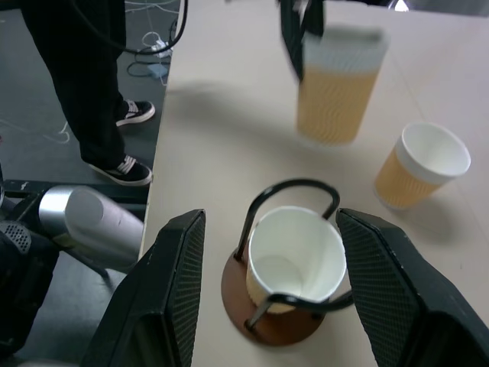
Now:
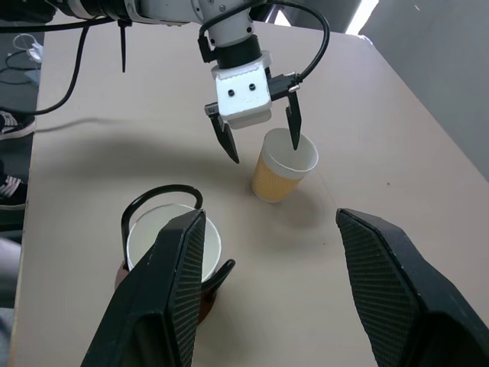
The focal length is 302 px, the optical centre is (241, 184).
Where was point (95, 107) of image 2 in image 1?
[216, 92]
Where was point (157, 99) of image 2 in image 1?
[276, 87]
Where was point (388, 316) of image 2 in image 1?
on the gripper
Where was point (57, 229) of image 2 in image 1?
[175, 206]
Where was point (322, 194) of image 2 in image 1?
[460, 208]
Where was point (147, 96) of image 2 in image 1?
[266, 84]
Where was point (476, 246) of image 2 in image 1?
out of view
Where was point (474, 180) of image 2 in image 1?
out of view
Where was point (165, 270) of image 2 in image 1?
on the gripper
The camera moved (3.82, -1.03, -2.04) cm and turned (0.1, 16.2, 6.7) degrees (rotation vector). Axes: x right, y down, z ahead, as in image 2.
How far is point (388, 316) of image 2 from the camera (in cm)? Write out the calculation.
Same point in image 1: it moves with the camera, so can't triangulate
Estimated depth ≈ 6.9 cm
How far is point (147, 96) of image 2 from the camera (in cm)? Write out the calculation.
Same point in image 1: (266, 84)
Lens distortion: small
Without the rotation = (266, 84) rotated by (-0.1, -16.2, -6.7) degrees = (168, 85)
Parallax in x = 168 - 147 = 21 px
Pixels from centre = 168 - 241 = -73 px
Depth = (focal length × move right - pixels from centre × move ahead) / parallax = (302 × 3.82 - (-73) × (-2.04)) / 21 = (1153.64 - 148.92) / 21 = 1004.72 / 21 = 47.8 cm
